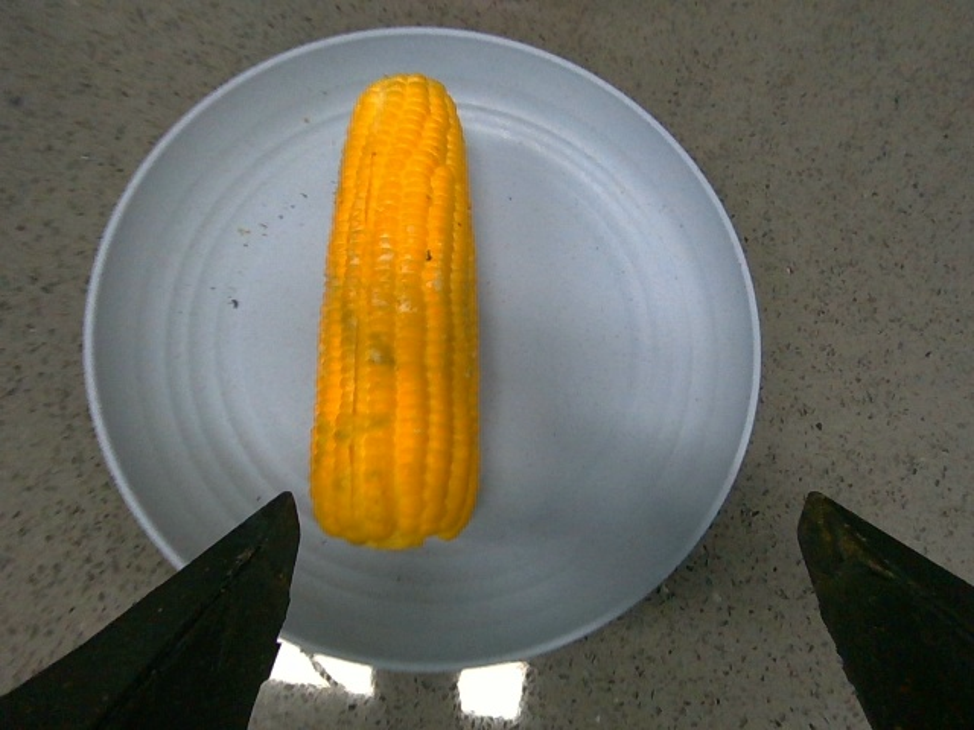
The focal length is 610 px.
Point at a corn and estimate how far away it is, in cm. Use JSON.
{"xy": [393, 434], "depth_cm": 16.5}
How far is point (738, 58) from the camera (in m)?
0.279
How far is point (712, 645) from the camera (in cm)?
21.3
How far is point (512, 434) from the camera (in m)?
0.215
